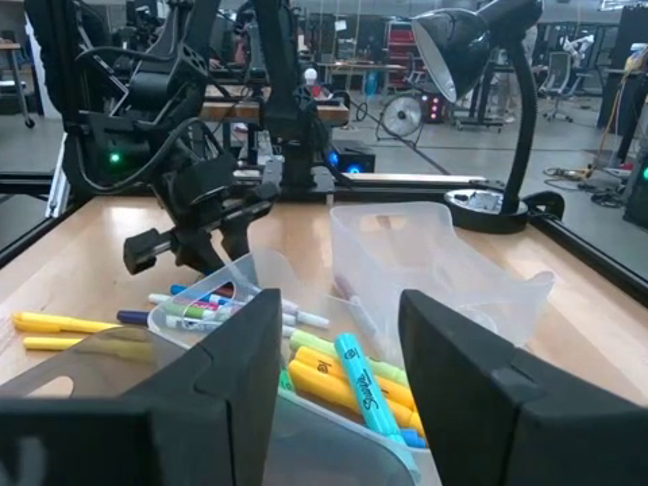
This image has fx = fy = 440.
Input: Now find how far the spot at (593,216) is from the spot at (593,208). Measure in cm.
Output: It comes to 18.6 cm.
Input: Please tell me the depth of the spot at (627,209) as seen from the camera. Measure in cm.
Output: About 326.7 cm.
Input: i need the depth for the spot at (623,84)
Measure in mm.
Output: Roughly 3876 mm from the viewpoint.
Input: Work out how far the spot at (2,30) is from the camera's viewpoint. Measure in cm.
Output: 394.4 cm from the camera.
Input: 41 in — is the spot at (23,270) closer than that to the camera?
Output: Yes.
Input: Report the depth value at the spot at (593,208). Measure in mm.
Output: Close to 3467 mm.
